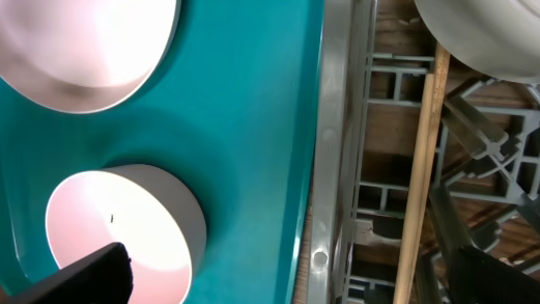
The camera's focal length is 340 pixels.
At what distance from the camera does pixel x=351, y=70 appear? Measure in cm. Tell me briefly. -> 12.0 cm or so.
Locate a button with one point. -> I can't tell, because I don't see any button.
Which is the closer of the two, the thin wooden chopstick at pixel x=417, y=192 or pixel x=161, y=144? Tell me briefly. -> That would be the thin wooden chopstick at pixel x=417, y=192.
